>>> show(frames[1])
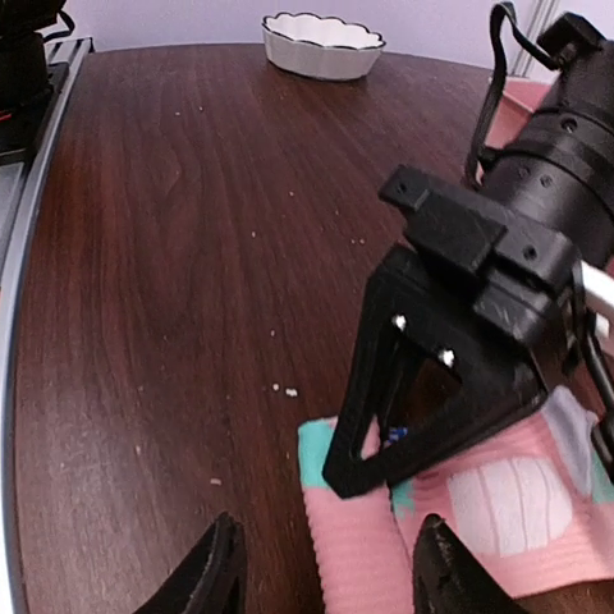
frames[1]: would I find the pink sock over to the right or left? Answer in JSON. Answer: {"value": "right"}
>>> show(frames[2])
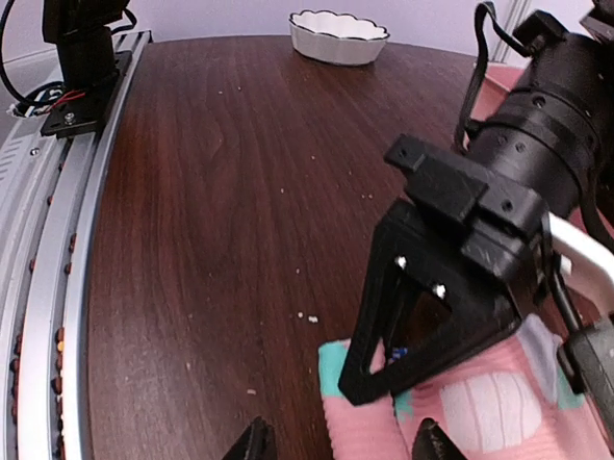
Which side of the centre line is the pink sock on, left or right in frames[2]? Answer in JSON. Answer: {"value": "right"}
